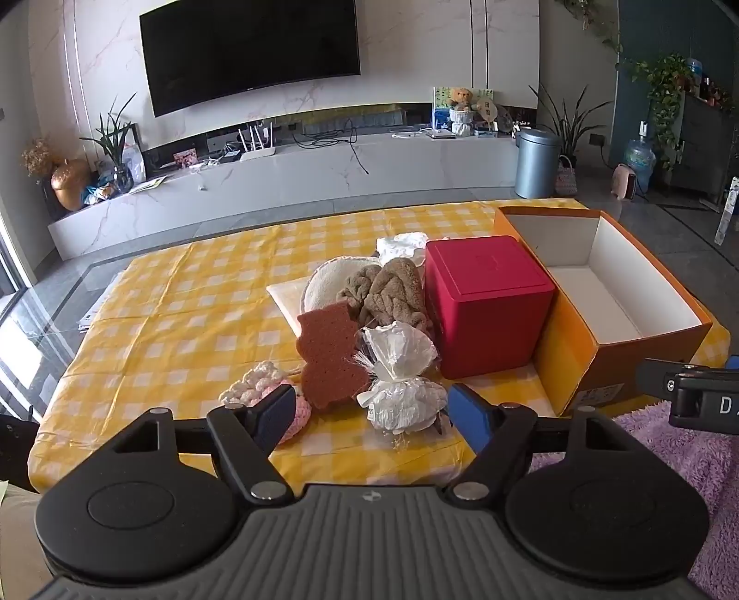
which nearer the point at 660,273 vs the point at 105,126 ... The point at 660,273
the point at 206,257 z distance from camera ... 0.7 metres
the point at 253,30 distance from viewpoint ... 1.3 metres
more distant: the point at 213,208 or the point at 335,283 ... The point at 213,208
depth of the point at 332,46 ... 1.4 metres
